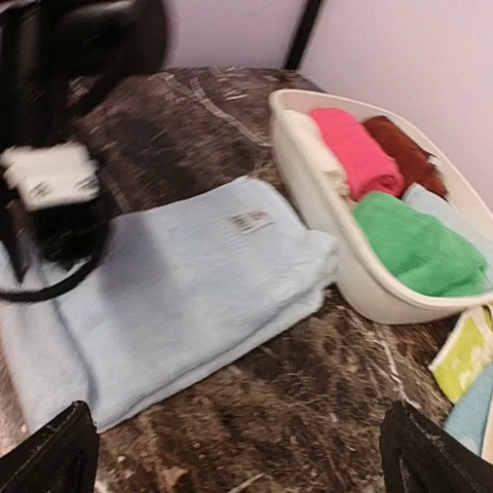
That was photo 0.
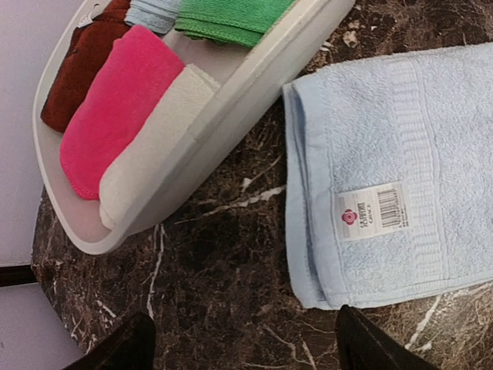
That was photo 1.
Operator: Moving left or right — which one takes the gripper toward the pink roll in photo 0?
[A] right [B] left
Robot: [A]
